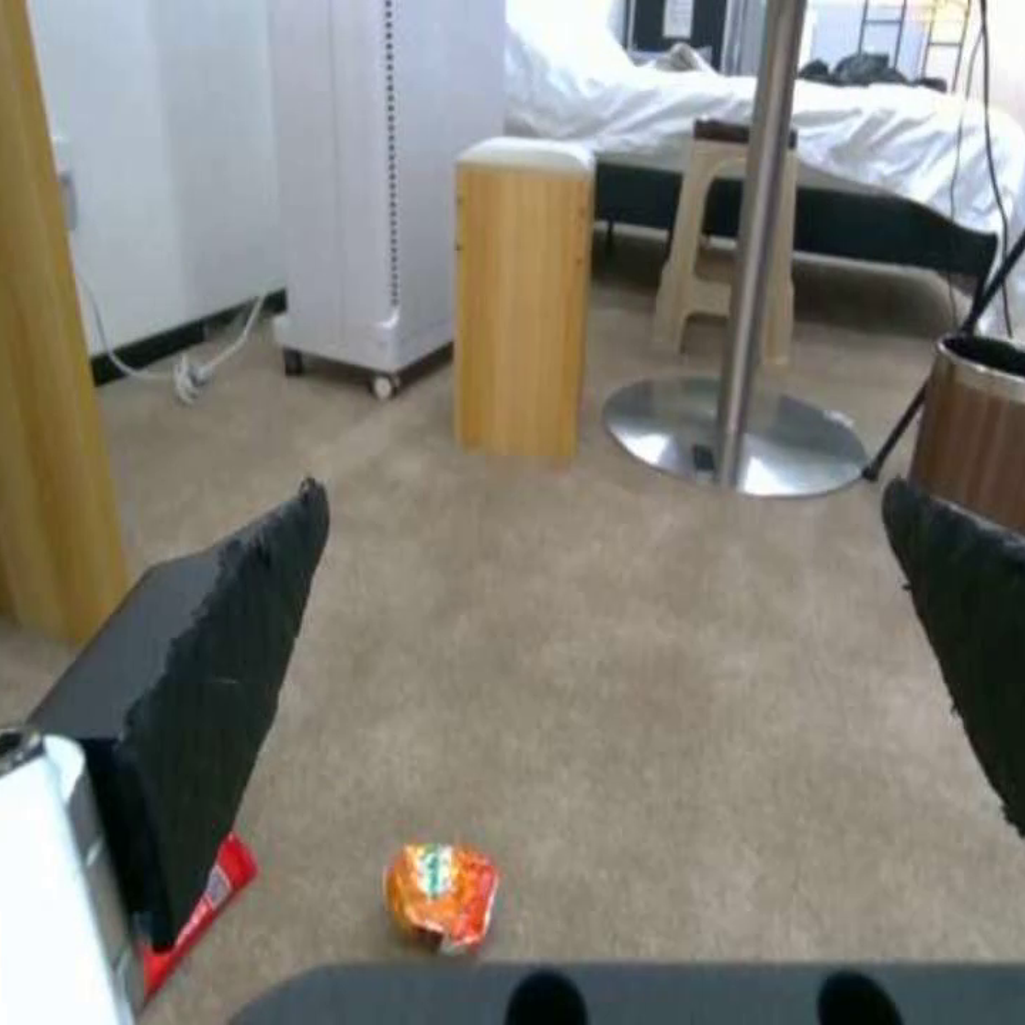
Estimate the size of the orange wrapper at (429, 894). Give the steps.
Physical size ≈ 8.9 cm
Opposite edges: (385, 885), (492, 908)
Size in pixels = sqrt((492 - 385)^2 + (908 - 885)^2) = 109 px
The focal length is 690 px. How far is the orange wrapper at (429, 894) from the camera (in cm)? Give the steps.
Depth = focal length * physical size / size in pixels = 690 * 8.9 / 109 = 56.3 cm
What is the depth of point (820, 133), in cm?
210.2
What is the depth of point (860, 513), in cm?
123.1
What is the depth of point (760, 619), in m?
0.96
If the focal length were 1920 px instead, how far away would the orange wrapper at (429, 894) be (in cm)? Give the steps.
Depth = focal length * physical size / size in pixels = 1920 * 8.9 / 109 = 156.8 cm
